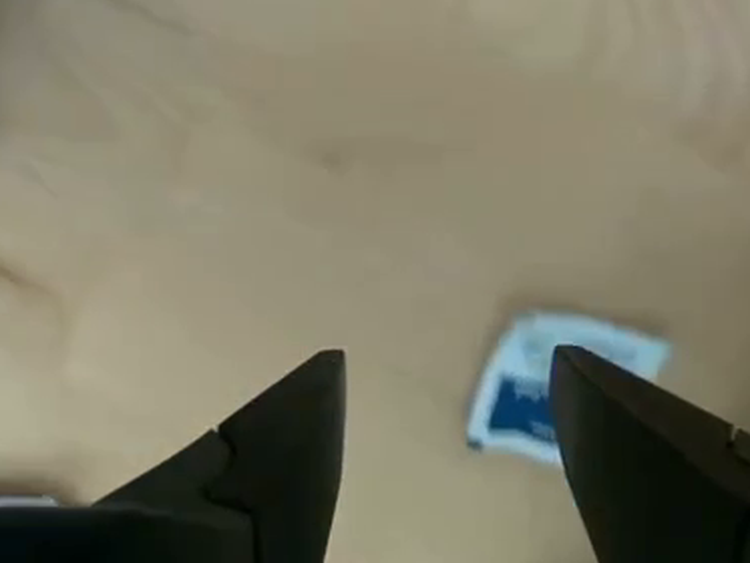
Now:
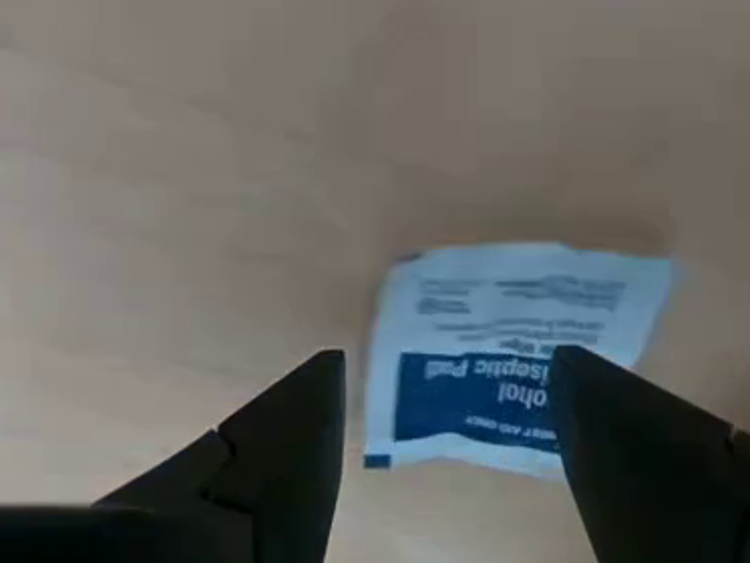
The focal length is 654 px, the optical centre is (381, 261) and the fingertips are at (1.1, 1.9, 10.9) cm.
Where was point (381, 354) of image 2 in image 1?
[489, 380]
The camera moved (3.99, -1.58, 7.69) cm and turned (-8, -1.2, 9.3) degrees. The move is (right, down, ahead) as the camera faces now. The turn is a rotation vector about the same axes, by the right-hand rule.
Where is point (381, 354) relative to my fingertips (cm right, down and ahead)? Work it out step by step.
In image 1: (489, 380)
Lens distortion: small
Without the rotation = (489, 380) rotated by (8, 1.2, -9.3) degrees = (512, 268)
Parallax in x = 512 - 381 = 131 px
Pixels from centre = 512 - 381 = 131 px
Depth = (focal length * move right - pixels from centre * move ahead) / parallax = (654 * 3.99 - 131 * 7.69) / 131 = (2609.46 - 1007.39) / 131 = 1602.07 / 131 = 12.2 cm
Right of the camera = (x - centre x) * depth / focal length = (381 - 381) * 12.2 / 654 = 0.0 cm
Down from the camera = (y - centre y) * depth / focal length = (354 - 261) * 12.2 / 654 = 1.7 cm
From the fingertips = (right, down, depth) - fingertips = (0.0, 1.7, 12.2) - (1.1, 1.9, 10.9) = (-1.1, -0.2, 1.3) cm
Between the fingers? maybe
